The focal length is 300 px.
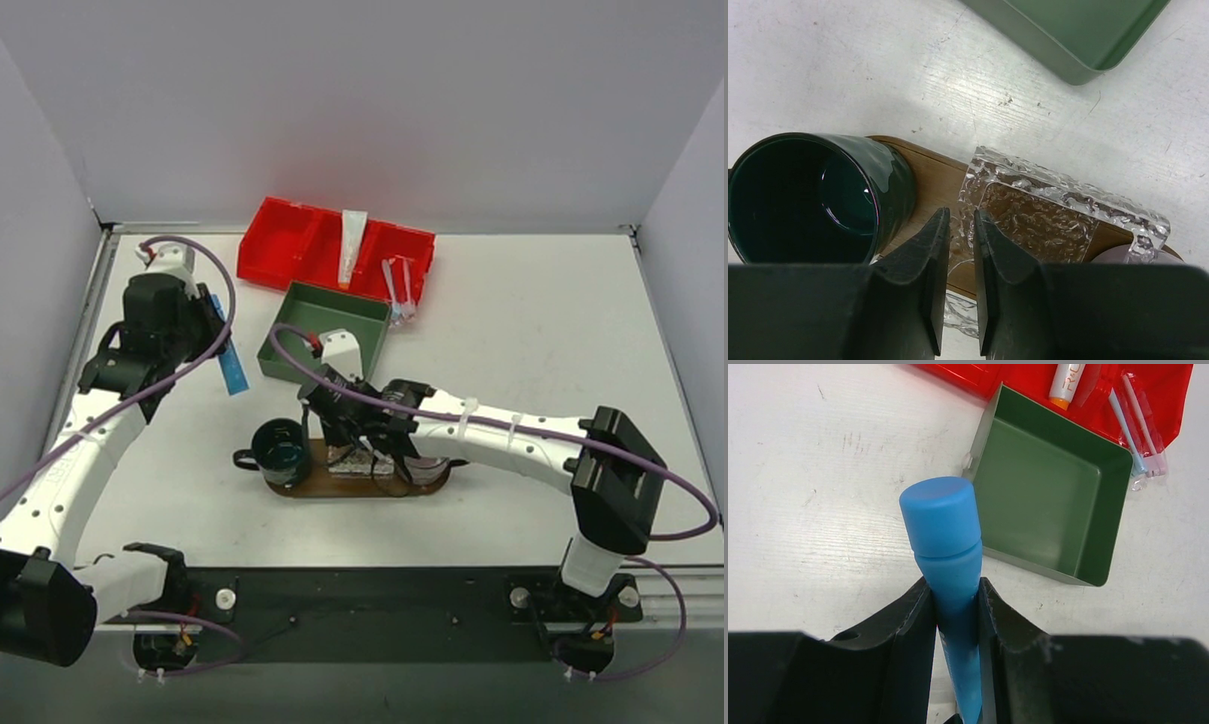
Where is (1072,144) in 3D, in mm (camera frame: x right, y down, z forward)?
(87, -29, 243)

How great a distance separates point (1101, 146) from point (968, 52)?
13.3 centimetres

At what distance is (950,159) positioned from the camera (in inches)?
9.12

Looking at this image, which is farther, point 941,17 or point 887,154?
point 941,17

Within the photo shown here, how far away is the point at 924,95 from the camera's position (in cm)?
25.0

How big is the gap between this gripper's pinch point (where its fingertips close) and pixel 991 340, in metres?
0.09

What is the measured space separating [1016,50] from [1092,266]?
0.23m

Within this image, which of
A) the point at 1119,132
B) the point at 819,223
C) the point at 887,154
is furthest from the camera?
the point at 1119,132

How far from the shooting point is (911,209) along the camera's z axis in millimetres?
219

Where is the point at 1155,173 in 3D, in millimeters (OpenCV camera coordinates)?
(154, -4, 239)

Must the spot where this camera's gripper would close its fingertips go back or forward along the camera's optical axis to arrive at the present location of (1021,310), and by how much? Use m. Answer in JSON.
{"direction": "back", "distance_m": 0.107}

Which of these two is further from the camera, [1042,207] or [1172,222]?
[1172,222]

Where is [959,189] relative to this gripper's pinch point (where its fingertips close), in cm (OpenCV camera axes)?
(-0.3, -1.1, 8.2)

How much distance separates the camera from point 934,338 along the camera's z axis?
0.258ft

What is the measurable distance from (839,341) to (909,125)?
0.777ft

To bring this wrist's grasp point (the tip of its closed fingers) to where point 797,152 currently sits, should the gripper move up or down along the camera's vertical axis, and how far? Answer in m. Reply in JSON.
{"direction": "up", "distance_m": 0.034}

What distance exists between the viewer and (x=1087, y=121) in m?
0.24

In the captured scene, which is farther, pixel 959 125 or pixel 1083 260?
pixel 959 125

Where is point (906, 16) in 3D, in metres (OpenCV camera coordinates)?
(-0.050, -0.135, 0.243)

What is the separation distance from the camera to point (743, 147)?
0.895 feet

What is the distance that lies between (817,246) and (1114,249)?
21.0 centimetres

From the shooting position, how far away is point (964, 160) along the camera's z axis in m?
0.25

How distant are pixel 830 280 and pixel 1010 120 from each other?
22.7 centimetres

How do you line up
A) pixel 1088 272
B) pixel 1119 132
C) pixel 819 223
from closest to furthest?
pixel 1088 272 < pixel 819 223 < pixel 1119 132

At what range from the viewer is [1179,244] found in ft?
0.80

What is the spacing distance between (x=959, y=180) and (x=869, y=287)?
194 mm

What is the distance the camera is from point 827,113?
0.26 meters
